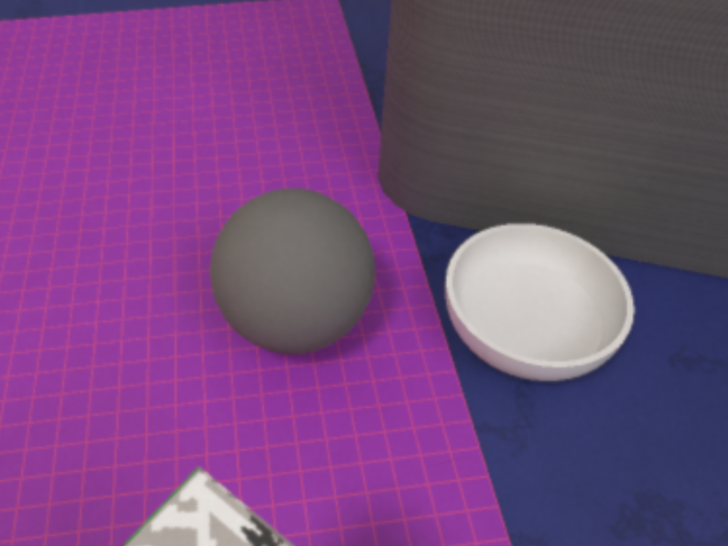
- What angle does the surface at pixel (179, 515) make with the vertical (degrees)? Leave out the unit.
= 90
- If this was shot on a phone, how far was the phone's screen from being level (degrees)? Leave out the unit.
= 40
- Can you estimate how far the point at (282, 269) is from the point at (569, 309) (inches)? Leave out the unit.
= 5.1
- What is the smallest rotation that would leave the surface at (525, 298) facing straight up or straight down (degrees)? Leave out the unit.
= 0
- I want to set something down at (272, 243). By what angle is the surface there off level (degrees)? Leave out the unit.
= 25
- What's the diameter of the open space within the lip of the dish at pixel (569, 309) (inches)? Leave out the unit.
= 2.6
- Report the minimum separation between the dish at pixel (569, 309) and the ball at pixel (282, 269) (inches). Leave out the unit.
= 1.2
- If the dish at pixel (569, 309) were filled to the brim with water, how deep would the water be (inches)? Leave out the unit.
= 0.7
